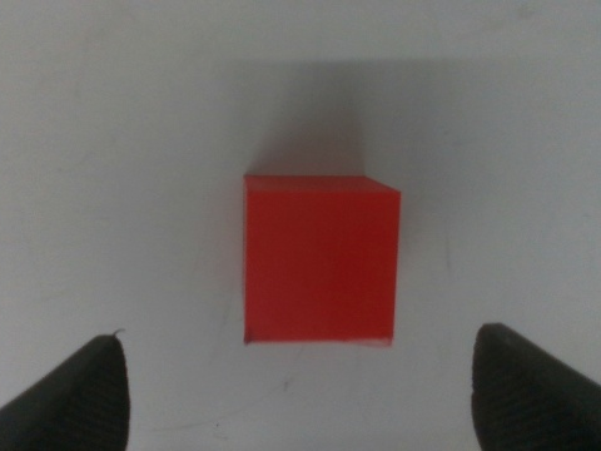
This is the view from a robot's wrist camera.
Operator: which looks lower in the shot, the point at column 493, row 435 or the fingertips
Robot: the point at column 493, row 435
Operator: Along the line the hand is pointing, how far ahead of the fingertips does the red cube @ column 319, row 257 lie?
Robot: approximately 5.5 cm
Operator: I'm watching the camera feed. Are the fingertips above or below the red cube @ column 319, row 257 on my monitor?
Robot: below
